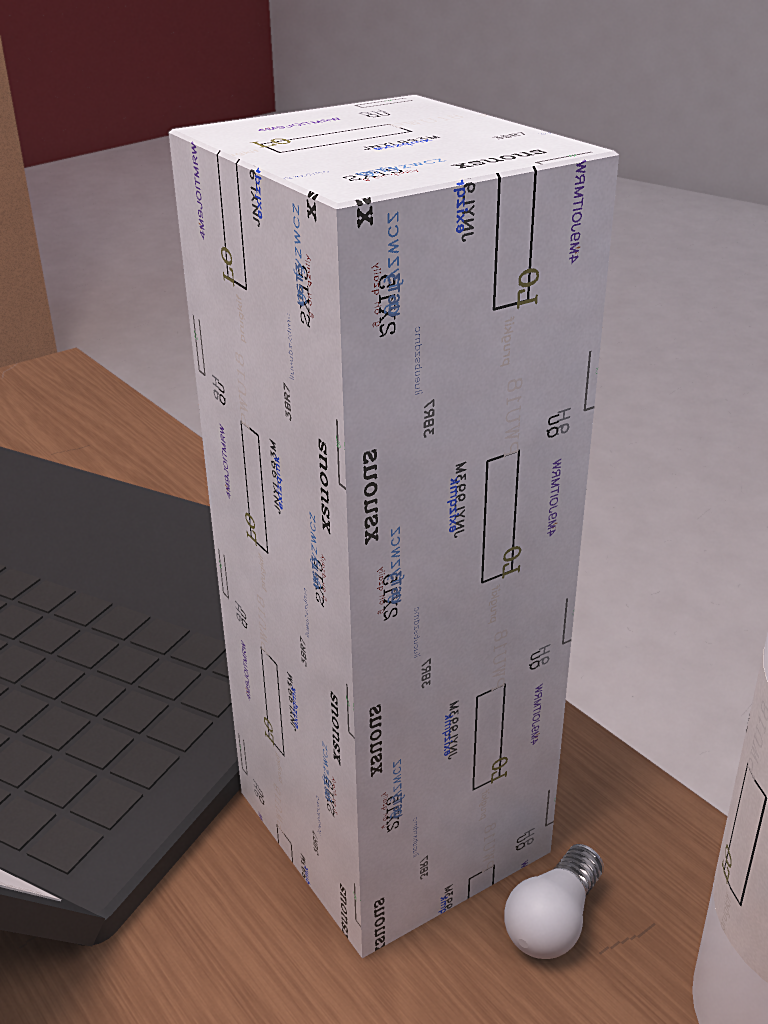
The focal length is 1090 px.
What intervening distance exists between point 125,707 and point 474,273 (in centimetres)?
22.6

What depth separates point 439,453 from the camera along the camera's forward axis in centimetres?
23.9

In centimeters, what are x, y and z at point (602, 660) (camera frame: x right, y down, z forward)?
(29.6, 20.1, 148.2)

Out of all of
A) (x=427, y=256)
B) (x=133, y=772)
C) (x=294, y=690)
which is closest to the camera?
(x=427, y=256)

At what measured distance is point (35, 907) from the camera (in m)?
0.279

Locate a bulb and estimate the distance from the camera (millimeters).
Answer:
(553, 904), 300 millimeters

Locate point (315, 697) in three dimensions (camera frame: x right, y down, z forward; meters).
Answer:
(-0.018, 0.047, 0.280)

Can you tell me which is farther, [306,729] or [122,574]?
[122,574]

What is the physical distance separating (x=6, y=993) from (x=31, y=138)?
153.88 inches

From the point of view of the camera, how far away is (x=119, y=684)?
1.295ft

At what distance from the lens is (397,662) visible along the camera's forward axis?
0.262 metres

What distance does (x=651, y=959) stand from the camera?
309 mm

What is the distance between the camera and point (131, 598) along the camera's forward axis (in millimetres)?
440

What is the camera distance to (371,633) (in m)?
0.253

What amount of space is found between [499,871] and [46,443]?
1.181 feet

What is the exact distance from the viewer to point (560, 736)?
0.315 meters

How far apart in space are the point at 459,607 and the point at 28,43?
3.922 m

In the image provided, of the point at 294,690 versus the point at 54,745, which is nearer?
the point at 294,690
